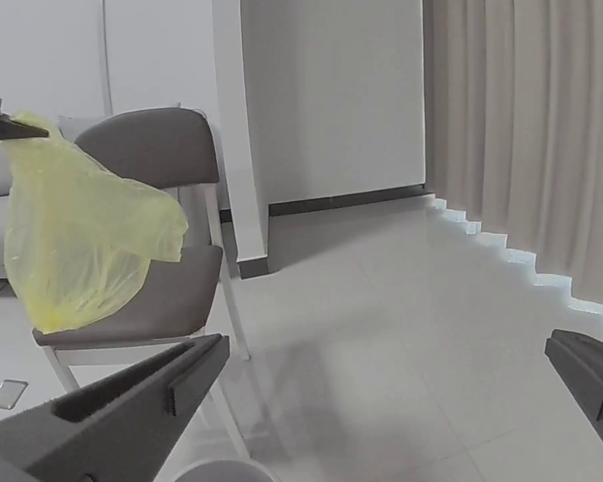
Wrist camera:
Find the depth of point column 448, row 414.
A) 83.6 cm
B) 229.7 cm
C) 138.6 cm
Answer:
A)
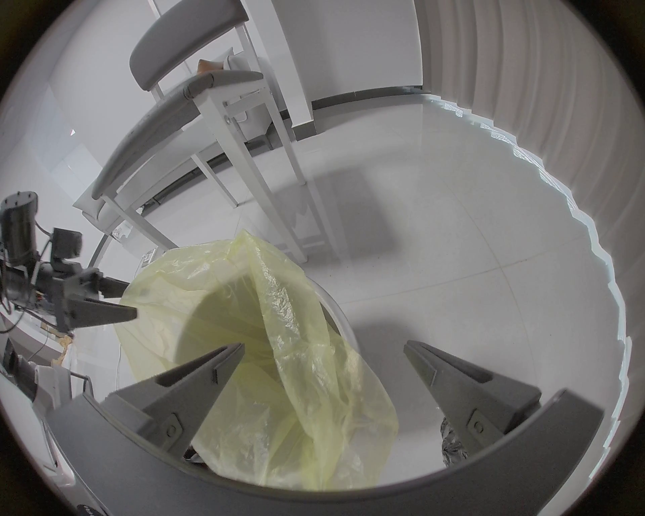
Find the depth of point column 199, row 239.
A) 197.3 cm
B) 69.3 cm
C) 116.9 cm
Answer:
B)
